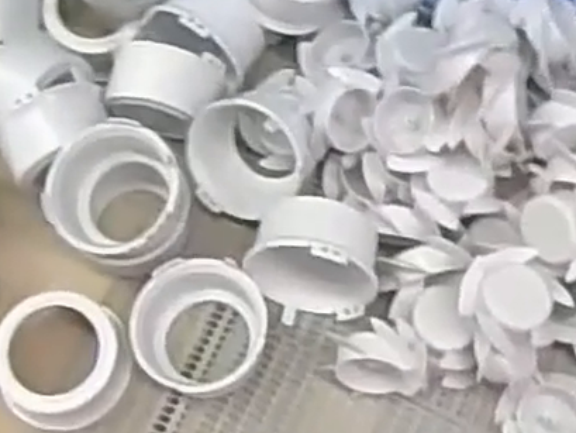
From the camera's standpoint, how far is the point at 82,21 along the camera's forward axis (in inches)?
17.70

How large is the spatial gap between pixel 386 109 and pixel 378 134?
0.037 feet

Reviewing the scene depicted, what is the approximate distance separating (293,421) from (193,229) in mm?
94

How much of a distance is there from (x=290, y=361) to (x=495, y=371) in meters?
0.083

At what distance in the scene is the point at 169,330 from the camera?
396 millimetres

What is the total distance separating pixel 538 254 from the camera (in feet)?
1.213

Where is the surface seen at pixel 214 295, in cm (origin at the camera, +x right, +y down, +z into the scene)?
(-3.1, 3.3, 40.1)

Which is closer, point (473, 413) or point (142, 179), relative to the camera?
point (473, 413)

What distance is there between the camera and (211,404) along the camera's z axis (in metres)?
0.387

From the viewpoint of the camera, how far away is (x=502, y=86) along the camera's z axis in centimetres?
36.0

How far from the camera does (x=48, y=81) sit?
0.392m

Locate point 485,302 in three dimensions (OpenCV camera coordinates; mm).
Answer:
(75, 33, 362)

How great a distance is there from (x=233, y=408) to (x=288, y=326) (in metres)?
0.040

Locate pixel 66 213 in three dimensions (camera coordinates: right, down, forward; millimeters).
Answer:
(-91, -1, 388)

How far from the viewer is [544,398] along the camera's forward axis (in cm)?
38.7

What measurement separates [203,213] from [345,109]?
0.254 ft

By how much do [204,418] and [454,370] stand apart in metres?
0.102

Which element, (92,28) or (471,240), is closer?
(471,240)

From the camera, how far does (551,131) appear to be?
0.362m

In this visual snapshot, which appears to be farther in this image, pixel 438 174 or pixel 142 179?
pixel 142 179

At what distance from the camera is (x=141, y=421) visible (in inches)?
15.13
